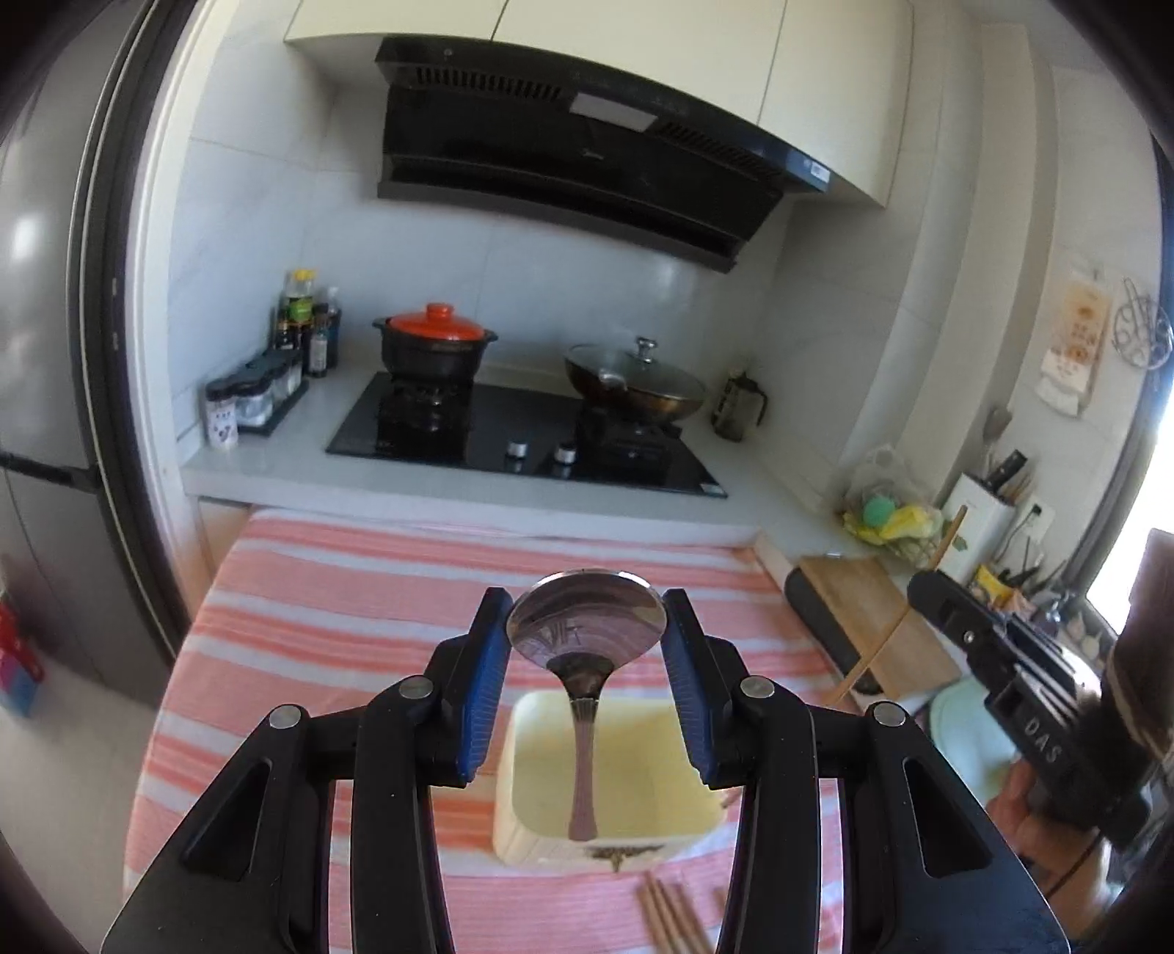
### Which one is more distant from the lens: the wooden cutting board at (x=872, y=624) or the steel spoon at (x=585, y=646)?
the wooden cutting board

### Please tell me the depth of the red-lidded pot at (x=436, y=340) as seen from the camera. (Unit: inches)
29.6 in

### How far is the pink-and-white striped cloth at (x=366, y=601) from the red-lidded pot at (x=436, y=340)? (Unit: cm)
47.1 cm

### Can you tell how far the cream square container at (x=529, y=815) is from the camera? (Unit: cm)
32.4 cm

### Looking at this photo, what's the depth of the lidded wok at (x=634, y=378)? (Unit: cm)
84.1 cm

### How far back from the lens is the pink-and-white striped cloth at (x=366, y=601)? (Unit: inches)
19.8 in

